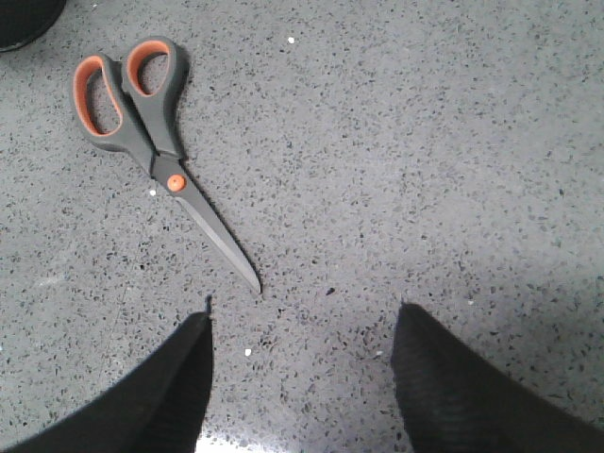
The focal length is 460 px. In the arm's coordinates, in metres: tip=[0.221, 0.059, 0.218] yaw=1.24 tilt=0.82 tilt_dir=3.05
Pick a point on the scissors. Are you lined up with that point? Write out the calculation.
Scissors: pixel (145, 134)
Spot straight below the gripper: (367, 379)
Error right in the image ≈ -0.118 m
Error up in the image ≈ 0.144 m
Image right, in the arm's axes = (cos(yaw), sin(yaw)) = (cos(1.24), sin(1.24)) = (0.325, 0.946)
Image up, in the arm's axes = (-sin(yaw), cos(yaw)) = (-0.946, 0.325)
Move = error right × image right + error up × image up = -0.118 × (0.325, 0.946) + 0.144 × (-0.946, 0.325) = (-0.175, -0.065) m
Goal = tip + move = (0.221, 0.059) + (-0.175, -0.065) = (0.046, -0.006) m
Distance to move = √((-0.175)² + (-0.065)²) = 0.187 m
Lined up (within 0.02 m)? 0.187 ≥ 0.02, so no
